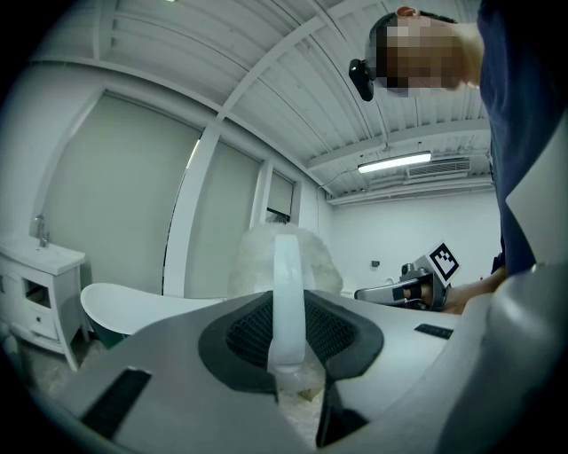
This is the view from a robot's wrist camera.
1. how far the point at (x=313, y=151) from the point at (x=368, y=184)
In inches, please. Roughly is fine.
approx. 67 in
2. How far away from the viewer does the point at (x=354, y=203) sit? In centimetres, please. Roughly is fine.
approx. 314 cm
